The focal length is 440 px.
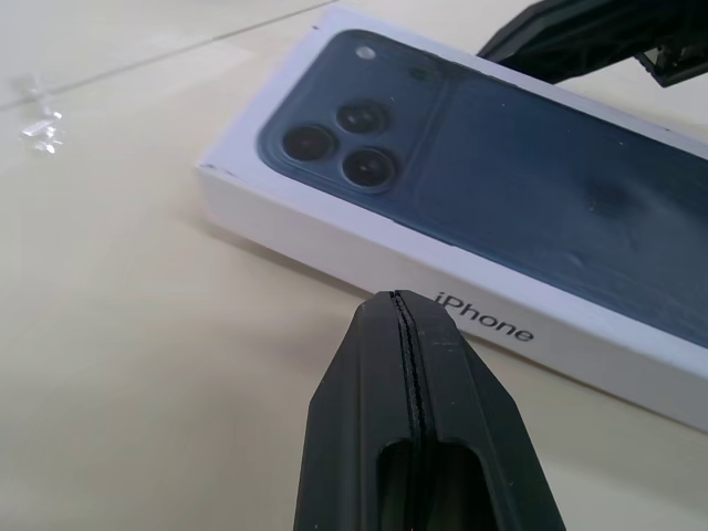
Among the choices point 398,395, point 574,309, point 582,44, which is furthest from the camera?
point 582,44

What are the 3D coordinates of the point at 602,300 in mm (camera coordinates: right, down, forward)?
(60, 8, 104)

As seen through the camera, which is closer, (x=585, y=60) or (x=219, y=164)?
(x=219, y=164)

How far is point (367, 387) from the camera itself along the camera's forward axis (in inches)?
2.48

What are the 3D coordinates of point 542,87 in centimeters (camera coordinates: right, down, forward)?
(6.1, -5.8, 13.9)

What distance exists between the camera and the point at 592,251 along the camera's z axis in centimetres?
10.9

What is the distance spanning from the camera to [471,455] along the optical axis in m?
0.056

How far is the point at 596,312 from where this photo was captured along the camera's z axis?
103 millimetres

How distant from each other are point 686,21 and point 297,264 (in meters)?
0.142

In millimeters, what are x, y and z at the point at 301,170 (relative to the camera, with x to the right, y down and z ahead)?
(-13, -24, 108)

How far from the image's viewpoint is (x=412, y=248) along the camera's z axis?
0.331 feet

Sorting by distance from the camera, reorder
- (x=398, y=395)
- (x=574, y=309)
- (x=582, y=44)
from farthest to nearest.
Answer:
(x=582, y=44)
(x=574, y=309)
(x=398, y=395)

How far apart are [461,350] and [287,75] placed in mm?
97

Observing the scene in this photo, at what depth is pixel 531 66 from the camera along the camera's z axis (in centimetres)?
15.1

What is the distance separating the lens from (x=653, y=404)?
0.115 metres

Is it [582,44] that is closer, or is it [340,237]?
[340,237]

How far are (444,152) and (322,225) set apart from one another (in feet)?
0.138

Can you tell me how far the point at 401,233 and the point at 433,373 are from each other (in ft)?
0.143

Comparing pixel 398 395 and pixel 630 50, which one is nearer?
pixel 398 395

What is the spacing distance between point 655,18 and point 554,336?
10.8 centimetres

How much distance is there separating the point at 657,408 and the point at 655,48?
0.385 feet

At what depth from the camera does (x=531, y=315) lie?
0.103 meters

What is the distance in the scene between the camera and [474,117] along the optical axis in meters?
0.129
